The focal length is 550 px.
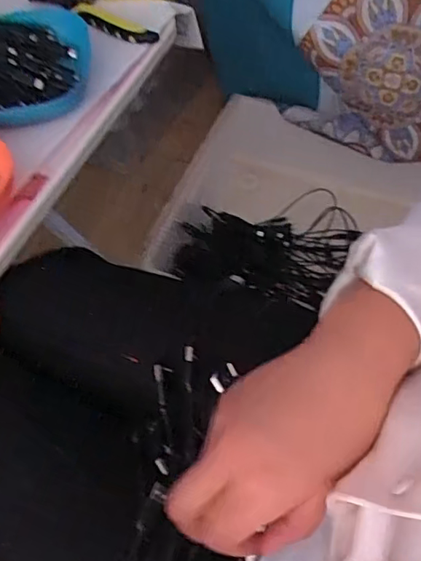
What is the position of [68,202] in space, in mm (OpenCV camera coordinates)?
(-266, -144, 1047)

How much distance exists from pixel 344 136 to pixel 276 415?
30.61 inches

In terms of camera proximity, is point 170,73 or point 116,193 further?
point 116,193

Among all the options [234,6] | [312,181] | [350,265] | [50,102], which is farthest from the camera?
[312,181]

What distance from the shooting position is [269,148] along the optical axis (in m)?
1.02

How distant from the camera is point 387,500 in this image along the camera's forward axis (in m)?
0.23

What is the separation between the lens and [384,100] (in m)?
0.84

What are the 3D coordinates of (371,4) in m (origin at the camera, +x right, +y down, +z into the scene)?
(0.206, -0.354, 0.733)

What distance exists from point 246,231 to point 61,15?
0.49 m

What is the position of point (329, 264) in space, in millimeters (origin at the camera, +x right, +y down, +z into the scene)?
(207, -27, 965)

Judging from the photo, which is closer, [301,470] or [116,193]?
[301,470]

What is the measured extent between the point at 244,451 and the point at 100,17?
47.5 centimetres

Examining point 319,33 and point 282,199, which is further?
point 282,199

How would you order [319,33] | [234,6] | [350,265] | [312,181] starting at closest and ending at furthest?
[350,265]
[319,33]
[234,6]
[312,181]

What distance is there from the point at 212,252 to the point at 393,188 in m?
0.35

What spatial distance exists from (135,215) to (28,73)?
1.955 feet

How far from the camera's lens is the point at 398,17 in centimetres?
73.9

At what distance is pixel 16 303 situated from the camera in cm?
47.1

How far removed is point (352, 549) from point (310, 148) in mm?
830

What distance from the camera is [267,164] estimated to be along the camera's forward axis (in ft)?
3.42

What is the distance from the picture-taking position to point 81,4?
57.9 centimetres

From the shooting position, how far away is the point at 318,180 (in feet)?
3.35

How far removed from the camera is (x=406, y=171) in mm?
950
